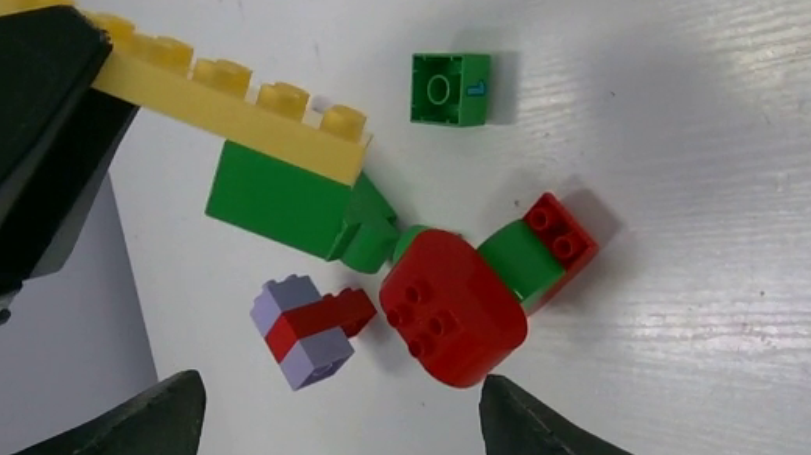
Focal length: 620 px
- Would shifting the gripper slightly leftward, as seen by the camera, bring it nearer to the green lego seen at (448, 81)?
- no
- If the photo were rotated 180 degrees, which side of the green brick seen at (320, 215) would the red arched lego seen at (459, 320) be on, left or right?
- left
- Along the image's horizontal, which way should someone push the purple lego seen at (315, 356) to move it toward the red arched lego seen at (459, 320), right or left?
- right
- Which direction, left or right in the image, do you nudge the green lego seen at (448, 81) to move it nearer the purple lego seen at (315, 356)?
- left
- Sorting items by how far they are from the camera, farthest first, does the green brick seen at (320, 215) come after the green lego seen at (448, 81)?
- yes
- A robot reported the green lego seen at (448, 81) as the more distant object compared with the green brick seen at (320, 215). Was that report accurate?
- yes
